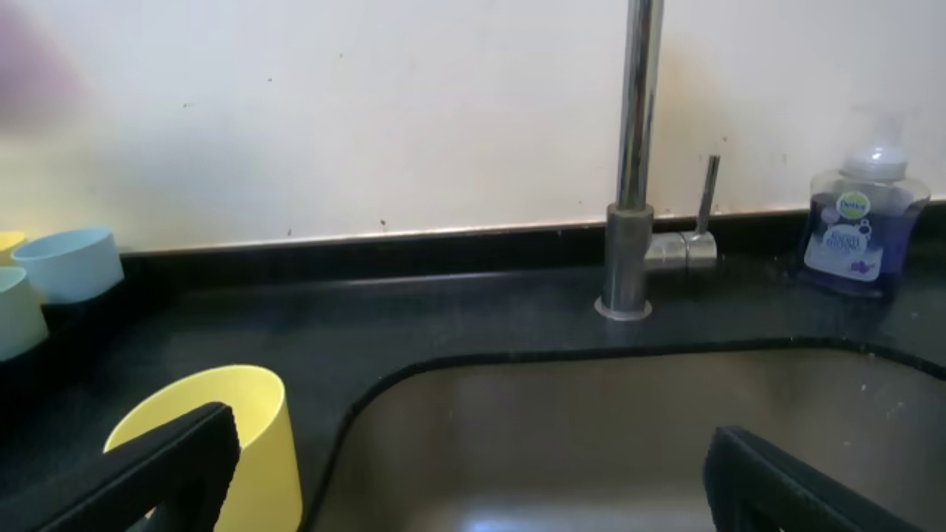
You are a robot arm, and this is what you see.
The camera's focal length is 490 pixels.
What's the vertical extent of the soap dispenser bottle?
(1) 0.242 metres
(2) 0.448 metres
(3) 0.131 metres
3

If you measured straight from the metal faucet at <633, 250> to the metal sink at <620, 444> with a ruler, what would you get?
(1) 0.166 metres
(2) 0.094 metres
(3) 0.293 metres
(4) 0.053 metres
1

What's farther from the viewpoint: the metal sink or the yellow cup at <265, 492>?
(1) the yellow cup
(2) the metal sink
2

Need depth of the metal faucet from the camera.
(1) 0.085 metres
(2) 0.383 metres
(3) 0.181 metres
2

